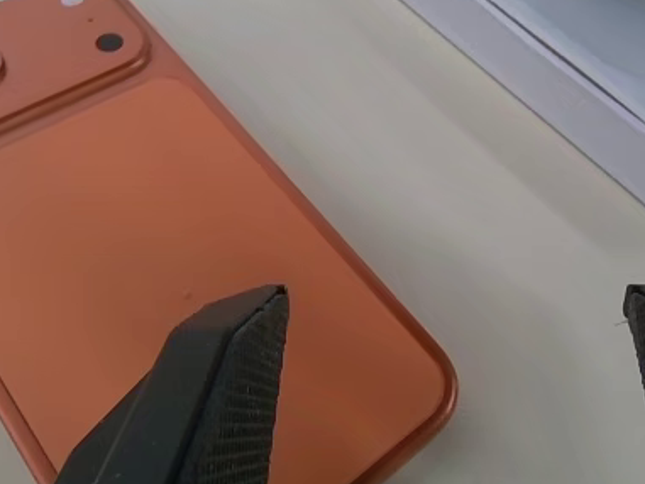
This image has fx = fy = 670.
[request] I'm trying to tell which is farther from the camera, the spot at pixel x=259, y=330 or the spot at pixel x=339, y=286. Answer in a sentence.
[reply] In terms of distance to the camera, between the spot at pixel x=259, y=330 and the spot at pixel x=339, y=286 the larger belongs to the spot at pixel x=339, y=286.
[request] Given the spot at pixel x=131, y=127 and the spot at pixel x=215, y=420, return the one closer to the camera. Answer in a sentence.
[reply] Measured from the camera, the closer of the spot at pixel x=131, y=127 and the spot at pixel x=215, y=420 is the spot at pixel x=215, y=420.
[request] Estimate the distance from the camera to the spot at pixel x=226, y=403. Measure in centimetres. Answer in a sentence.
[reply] The camera depth at the spot at pixel x=226, y=403 is 7.4 centimeters.
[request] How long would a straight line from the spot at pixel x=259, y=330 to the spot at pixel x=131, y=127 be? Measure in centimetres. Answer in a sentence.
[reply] The real-world distance between the spot at pixel x=259, y=330 and the spot at pixel x=131, y=127 is approximately 9.8 centimeters.
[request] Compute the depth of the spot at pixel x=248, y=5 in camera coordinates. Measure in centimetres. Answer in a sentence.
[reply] The photo places the spot at pixel x=248, y=5 at a depth of 21.4 centimeters.
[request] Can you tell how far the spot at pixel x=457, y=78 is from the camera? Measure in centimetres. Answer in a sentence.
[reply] The photo places the spot at pixel x=457, y=78 at a depth of 19.9 centimeters.
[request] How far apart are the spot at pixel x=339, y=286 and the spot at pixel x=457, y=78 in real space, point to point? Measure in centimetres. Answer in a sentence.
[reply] Measured point to point, the spot at pixel x=339, y=286 and the spot at pixel x=457, y=78 are 8.6 centimeters apart.
